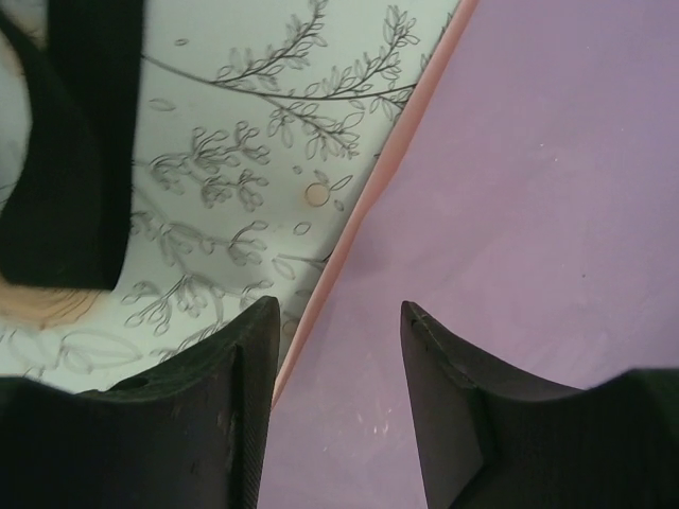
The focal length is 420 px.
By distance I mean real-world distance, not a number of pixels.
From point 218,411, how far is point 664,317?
10.46 inches

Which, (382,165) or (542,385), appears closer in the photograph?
(542,385)

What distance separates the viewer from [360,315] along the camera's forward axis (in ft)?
0.579

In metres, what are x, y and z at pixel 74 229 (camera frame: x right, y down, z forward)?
(-0.079, -0.008, 0.125)

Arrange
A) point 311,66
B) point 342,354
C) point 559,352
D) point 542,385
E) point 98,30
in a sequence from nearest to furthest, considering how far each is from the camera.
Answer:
point 542,385
point 98,30
point 311,66
point 342,354
point 559,352

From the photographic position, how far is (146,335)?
15.2 centimetres

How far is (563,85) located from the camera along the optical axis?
169 millimetres

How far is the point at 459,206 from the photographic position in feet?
0.569

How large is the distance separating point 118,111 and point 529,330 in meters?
0.202

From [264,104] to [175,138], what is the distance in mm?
31

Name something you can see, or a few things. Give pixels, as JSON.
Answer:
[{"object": "black band", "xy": [64, 138]}]

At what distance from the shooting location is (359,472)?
0.679 feet

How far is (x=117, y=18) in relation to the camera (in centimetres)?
11.7

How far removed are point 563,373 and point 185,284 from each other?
20.4cm

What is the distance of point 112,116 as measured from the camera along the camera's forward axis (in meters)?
0.124

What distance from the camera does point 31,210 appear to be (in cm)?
11.9

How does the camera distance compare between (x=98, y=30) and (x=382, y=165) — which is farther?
(x=382, y=165)

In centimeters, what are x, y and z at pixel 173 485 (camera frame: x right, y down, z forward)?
(-2.5, 3.5, 6.3)
